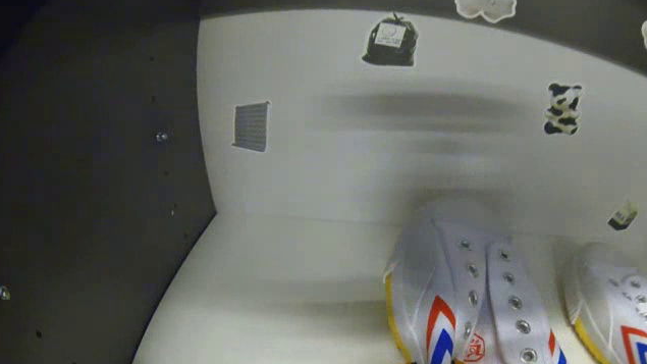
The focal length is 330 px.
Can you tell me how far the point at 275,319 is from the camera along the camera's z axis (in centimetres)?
18.9

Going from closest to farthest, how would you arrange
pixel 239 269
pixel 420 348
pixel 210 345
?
pixel 420 348
pixel 210 345
pixel 239 269

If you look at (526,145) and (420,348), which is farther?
(526,145)

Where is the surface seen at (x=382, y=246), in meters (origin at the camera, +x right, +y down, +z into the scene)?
(0.045, 0.056, 0.245)

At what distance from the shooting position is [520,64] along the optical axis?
18.0 cm

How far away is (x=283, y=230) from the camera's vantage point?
269 millimetres

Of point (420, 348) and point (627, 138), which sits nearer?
point (420, 348)

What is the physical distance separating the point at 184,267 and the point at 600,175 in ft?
1.17

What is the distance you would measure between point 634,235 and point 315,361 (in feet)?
1.13

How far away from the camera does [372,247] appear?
0.804 ft

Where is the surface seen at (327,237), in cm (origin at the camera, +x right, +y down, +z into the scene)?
(0.2, 4.9, 25.9)

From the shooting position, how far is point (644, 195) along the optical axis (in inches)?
7.80

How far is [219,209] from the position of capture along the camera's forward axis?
29.4 centimetres

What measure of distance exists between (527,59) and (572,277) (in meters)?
0.18

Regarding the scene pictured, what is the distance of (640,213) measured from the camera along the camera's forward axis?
209 millimetres

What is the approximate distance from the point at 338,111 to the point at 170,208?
14.4cm

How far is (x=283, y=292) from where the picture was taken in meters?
0.21
